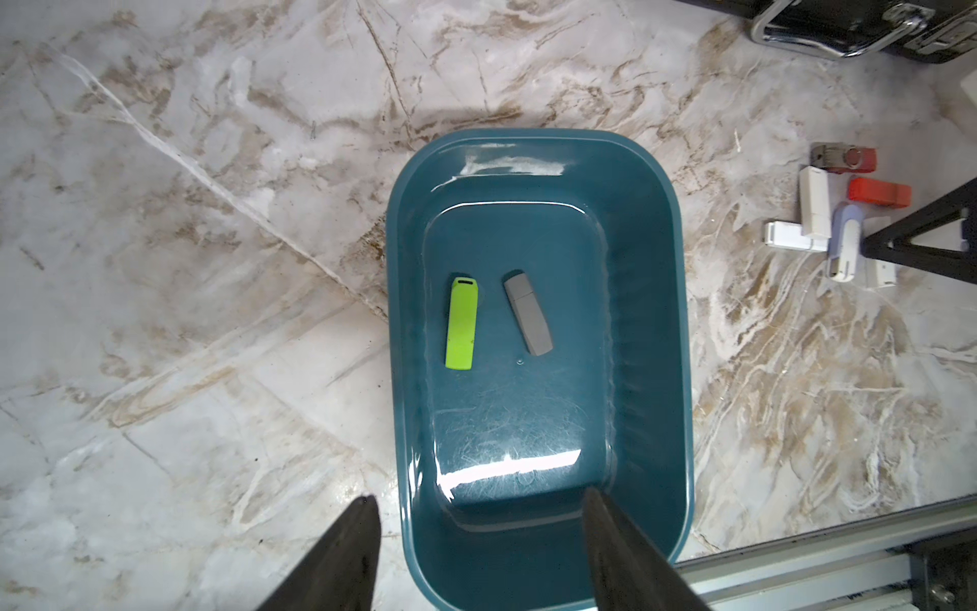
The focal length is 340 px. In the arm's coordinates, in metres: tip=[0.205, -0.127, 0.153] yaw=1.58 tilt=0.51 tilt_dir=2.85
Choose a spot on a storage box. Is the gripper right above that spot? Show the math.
Storage box: pixel (655, 316)
Where the gripper would land: (449, 398)
Error right in the image ≈ 0.133 m
Error up in the image ≈ 0.052 m
Image right, in the arm's axes = (cos(yaw), sin(yaw)) = (cos(1.58), sin(1.58)) = (-0.009, 1.000)
Image up, in the arm's axes = (-sin(yaw), cos(yaw)) = (-1.000, -0.009)
Move = error right × image right + error up × image up = 0.133 × (-0.009, 1.000) + 0.052 × (-1.000, -0.009) = (-0.053, 0.133) m
New position = tip + move = (0.205, -0.127) + (-0.053, 0.133) = (0.152, 0.006) m
Distance to move = √((-0.053)² + 0.133²) = 0.143 m
Lined up (within 0.02 m)? 0.143 ≥ 0.02, so no
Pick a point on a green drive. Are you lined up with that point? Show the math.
Green drive: pixel (463, 325)
Where the gripper would land: (449, 398)
Error right in the image ≈ 0.008 m
Error up in the image ≈ 0.047 m
Image right, in the arm's axes = (cos(yaw), sin(yaw)) = (cos(1.58), sin(1.58)) = (-0.009, 1.000)
Image up, in the arm's axes = (-sin(yaw), cos(yaw)) = (-1.000, -0.009)
Move = error right × image right + error up × image up = 0.008 × (-0.009, 1.000) + 0.047 × (-1.000, -0.009) = (-0.047, 0.008) m
New position = tip + move = (0.205, -0.127) + (-0.047, 0.008) = (0.158, -0.119) m
Distance to move = √((-0.047)² + 0.008²) = 0.048 m
Lined up (within 0.02 m)? 0.048 ≥ 0.02, so no
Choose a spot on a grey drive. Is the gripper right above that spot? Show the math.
Grey drive: pixel (527, 312)
Where the gripper would land: (449, 398)
Error right in the image ≈ 0.054 m
Error up in the image ≈ 0.056 m
Image right, in the arm's axes = (cos(yaw), sin(yaw)) = (cos(1.58), sin(1.58)) = (-0.009, 1.000)
Image up, in the arm's axes = (-sin(yaw), cos(yaw)) = (-1.000, -0.009)
Move = error right × image right + error up × image up = 0.054 × (-0.009, 1.000) + 0.056 × (-1.000, -0.009) = (-0.056, 0.053) m
New position = tip + move = (0.205, -0.127) + (-0.056, 0.053) = (0.149, -0.074) m
Distance to move = √((-0.056)² + 0.053²) = 0.077 m
Lined up (within 0.02 m)? 0.077 ≥ 0.02, so no
